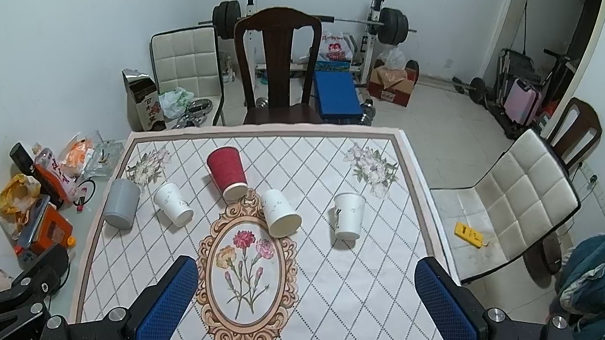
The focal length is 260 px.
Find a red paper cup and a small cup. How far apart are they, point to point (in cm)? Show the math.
Red paper cup: at (223, 162), depth: about 59.0 cm
Small cup: at (282, 220), depth: about 52.3 cm
Difference in the image plane: about 19.0 cm
Depth difference = 59.0 - 52.3 = 6.7 cm
Straight-line distance = sqrt(difference in the image plane^2 + depth difference^2) = sqrt(19.0^2 + 6.7^2) = 20.1 cm
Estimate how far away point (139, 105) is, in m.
1.018
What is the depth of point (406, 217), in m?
0.609
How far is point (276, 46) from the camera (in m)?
1.153
